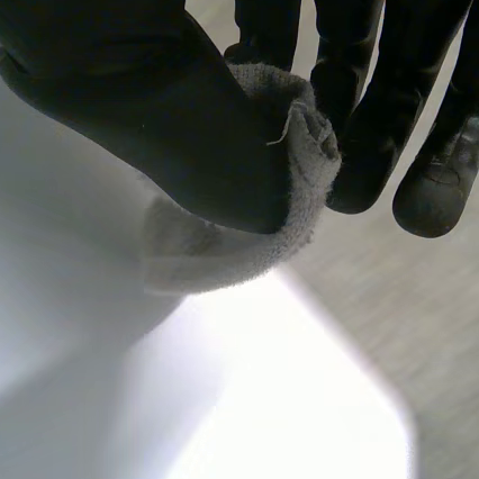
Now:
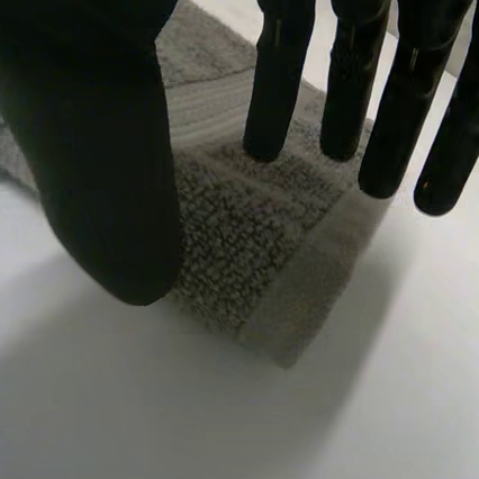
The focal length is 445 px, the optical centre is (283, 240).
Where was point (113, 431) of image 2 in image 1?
out of view
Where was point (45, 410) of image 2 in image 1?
out of view
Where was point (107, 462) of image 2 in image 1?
out of view
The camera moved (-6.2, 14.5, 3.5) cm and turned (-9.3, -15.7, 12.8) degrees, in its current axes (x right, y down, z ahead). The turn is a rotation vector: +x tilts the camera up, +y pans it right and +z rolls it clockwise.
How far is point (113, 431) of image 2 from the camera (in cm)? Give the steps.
Same point in image 1: out of view, so can't triangulate
Depth by eye ≈ 10.2 cm
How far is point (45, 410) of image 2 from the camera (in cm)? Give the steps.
Same point in image 1: out of view, so can't triangulate
Depth by eye ≈ 9.9 cm
